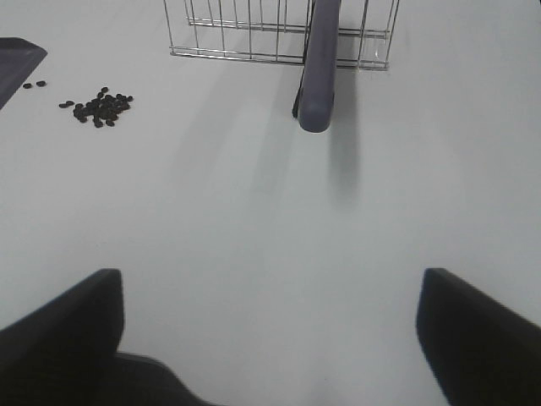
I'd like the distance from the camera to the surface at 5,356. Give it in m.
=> It's 0.073 meters away.
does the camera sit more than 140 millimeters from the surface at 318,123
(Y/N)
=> Y
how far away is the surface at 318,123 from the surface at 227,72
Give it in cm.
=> That's roughly 27.8 centimeters.
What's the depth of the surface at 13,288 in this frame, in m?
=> I'd estimate 0.372 meters.
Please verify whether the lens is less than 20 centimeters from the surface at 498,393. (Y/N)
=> Y
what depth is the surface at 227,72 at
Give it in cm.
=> I'd say 56.8 centimeters.
